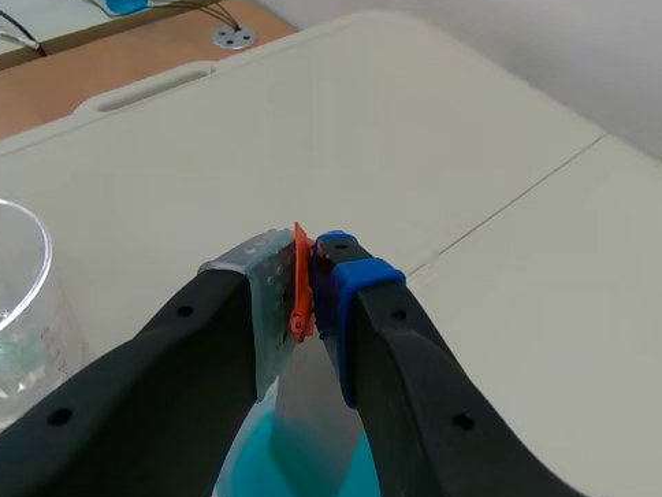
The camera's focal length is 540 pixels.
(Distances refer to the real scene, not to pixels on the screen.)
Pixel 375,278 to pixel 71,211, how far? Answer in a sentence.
They're about 0.314 metres apart.
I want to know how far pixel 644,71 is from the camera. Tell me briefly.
0.514 metres from the camera.
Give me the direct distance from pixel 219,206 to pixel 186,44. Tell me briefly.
Roughly 0.612 metres.
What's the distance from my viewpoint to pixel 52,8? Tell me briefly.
Around 0.903 metres.
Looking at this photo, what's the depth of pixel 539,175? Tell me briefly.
Estimated at 0.396 metres.
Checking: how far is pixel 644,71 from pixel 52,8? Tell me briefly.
About 0.900 metres, straight-line.
